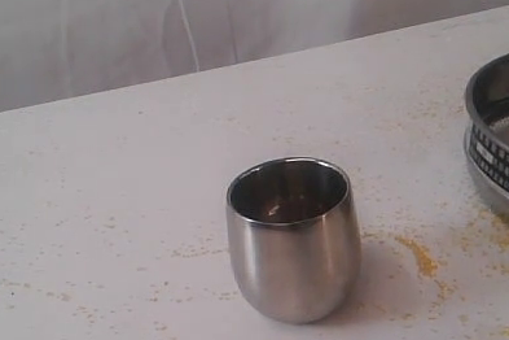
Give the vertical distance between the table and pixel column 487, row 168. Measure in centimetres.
3.6cm
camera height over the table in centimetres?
24.7cm
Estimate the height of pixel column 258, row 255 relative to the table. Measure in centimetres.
5.5cm
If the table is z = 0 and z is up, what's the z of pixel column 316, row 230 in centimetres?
6.8cm
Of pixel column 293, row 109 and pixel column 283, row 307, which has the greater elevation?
pixel column 283, row 307
